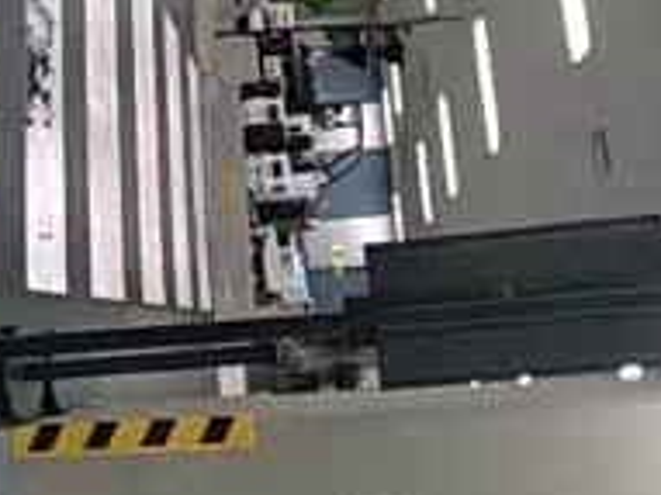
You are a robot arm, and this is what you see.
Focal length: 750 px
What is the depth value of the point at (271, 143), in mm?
8155 millimetres
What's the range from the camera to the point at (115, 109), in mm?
3934 millimetres
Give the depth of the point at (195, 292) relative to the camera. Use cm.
593.2 centimetres
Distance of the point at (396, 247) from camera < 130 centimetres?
nope
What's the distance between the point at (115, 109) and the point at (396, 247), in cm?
259.1 centimetres
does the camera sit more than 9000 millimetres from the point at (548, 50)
nope
